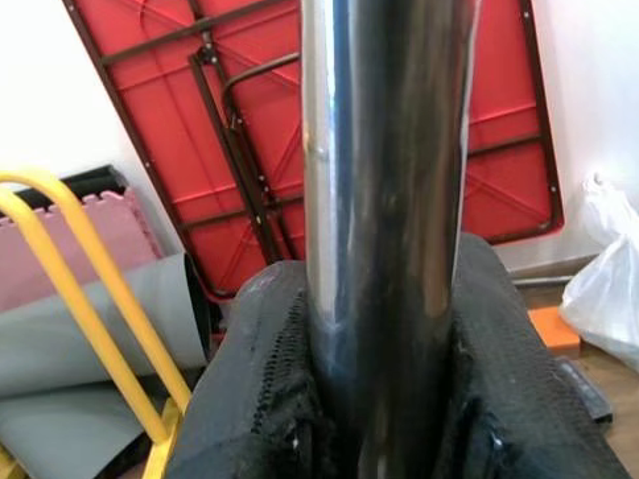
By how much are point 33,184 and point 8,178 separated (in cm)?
5.0

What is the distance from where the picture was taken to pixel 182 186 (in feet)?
4.058

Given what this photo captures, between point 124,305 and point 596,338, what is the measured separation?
936mm

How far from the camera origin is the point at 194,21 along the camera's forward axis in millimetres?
1042

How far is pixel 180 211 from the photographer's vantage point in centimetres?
127.0

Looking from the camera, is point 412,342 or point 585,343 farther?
point 585,343

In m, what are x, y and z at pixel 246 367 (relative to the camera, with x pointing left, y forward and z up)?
(0.009, 0.063, -0.015)

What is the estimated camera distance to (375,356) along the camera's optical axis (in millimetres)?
62

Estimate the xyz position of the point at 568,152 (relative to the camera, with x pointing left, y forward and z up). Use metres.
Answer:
(-0.520, 1.131, 0.184)

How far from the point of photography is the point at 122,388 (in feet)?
3.762

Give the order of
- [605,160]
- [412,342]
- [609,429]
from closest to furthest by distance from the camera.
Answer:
[412,342], [609,429], [605,160]

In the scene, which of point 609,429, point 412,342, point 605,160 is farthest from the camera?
point 605,160

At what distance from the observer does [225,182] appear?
1.216m

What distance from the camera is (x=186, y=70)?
1100 mm

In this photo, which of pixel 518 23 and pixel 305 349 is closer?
pixel 305 349

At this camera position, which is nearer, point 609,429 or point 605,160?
point 609,429

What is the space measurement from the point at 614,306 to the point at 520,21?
1.857 feet

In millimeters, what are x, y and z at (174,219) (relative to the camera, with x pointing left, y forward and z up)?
(344, 1267, 48)

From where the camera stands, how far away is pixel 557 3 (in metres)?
0.997

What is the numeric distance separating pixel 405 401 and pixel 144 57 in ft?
3.841

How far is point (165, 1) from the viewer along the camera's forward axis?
103.1 cm

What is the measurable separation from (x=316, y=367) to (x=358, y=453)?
0.012 meters

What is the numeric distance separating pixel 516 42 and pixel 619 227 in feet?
1.321
